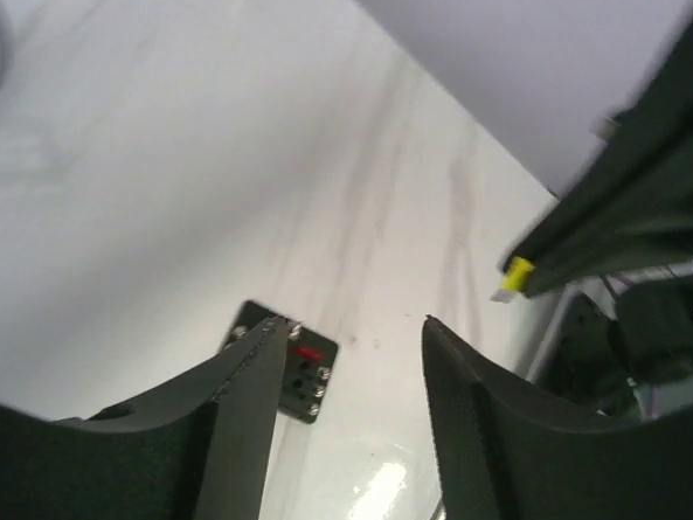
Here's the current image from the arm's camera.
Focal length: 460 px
Q: Estimate the distance from the camera to the surface at (501, 126). [inches] Round it. Leave out the unit.
A: 26
Q: what is distance of the surface at (632, 163) to the camera
[inches] Round it. Leave out the unit.
A: 6
Q: Checking: how far is the surface at (614, 64) from my camera right now, in inches? Round it. Leave out the unit.
A: 21
Q: Not the pixel distance, the real one: how far is the surface at (632, 163) from the surface at (468, 490), in inches? Round it. Leave out the unit.
A: 5
Q: what's the real distance the surface at (75, 386) to the surface at (614, 64)
[inches] Round it. Leave out the unit.
A: 25
Q: The surface at (468, 490) — depth, in inches? Round it. Leave out the unit.
A: 3
Q: Which is farther from the spot the photo was taken from, the surface at (75, 386) or the surface at (77, 94)?
A: surface at (77, 94)
Q: Estimate the distance from the camera to the surface at (534, 409). [inches] Round it. Leave out the unit.
A: 3
